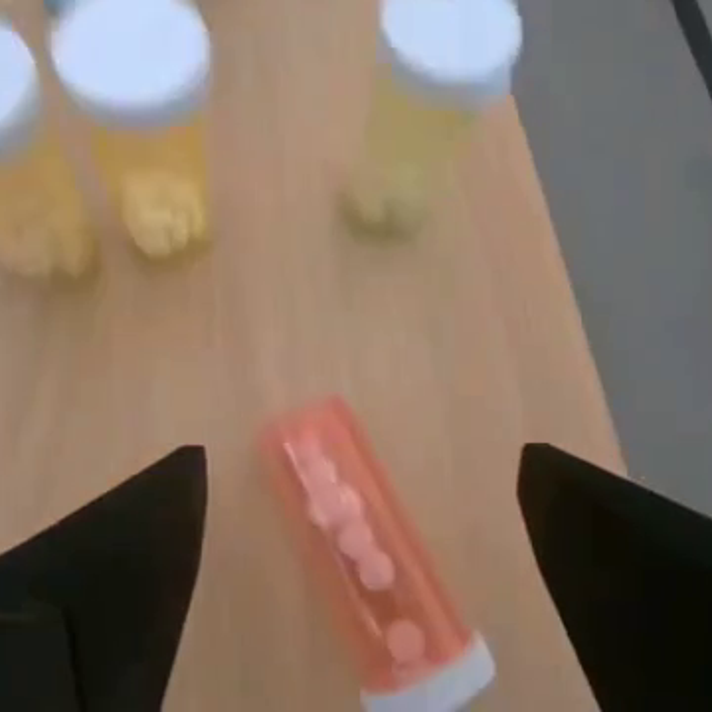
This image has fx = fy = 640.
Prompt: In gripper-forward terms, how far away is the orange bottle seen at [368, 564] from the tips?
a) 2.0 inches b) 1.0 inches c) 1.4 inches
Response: b

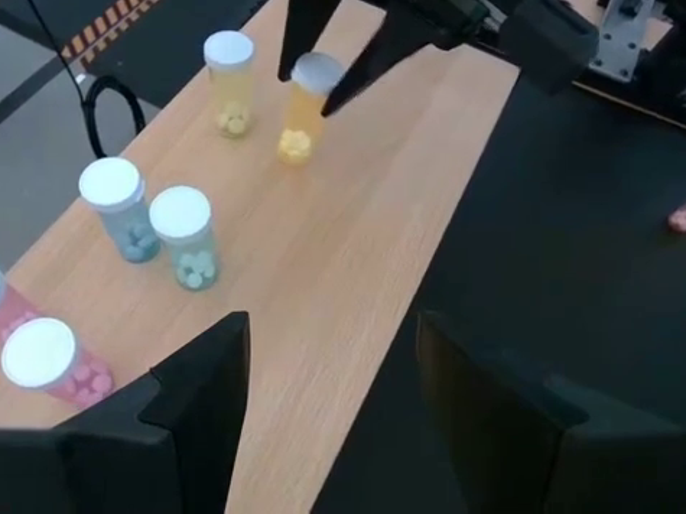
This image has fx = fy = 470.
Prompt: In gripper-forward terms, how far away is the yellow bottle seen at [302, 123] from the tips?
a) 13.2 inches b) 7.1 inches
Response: b

